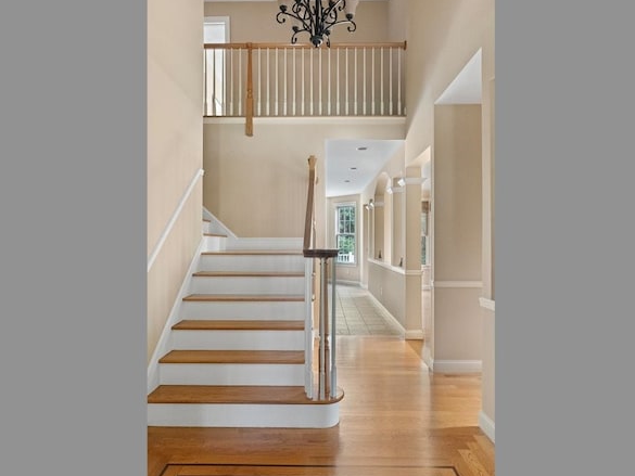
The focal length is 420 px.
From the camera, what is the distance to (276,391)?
283 cm

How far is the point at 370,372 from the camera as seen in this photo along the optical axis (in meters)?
3.85

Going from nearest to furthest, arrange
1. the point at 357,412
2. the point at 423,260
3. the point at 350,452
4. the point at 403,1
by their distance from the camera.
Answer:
the point at 350,452 < the point at 357,412 < the point at 403,1 < the point at 423,260

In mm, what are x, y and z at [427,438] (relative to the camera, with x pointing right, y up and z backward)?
(672, -1231, -2574)

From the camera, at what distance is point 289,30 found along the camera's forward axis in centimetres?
679

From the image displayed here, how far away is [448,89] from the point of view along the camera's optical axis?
3.52 metres

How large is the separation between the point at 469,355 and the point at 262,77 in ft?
14.9

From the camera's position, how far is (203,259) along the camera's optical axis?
4.17 meters

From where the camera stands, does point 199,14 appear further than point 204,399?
Yes

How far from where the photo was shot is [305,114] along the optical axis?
5.69 meters

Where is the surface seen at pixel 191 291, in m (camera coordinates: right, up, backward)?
(-1.14, -0.48, -3.80)

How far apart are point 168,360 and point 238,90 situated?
4126 millimetres

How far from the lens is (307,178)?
5.68 m

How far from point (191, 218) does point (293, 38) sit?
185 centimetres

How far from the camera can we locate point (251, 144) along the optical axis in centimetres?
569

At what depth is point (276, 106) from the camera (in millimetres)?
5655

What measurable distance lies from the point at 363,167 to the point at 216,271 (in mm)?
4289

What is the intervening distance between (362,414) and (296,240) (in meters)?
2.88

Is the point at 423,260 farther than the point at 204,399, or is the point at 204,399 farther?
the point at 423,260

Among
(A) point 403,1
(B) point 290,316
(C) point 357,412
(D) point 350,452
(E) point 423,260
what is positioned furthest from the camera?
(E) point 423,260

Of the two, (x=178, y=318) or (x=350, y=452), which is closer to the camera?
(x=350, y=452)

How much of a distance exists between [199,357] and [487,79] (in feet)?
8.91

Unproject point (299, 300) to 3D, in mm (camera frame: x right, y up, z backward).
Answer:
(-152, -520, -3475)
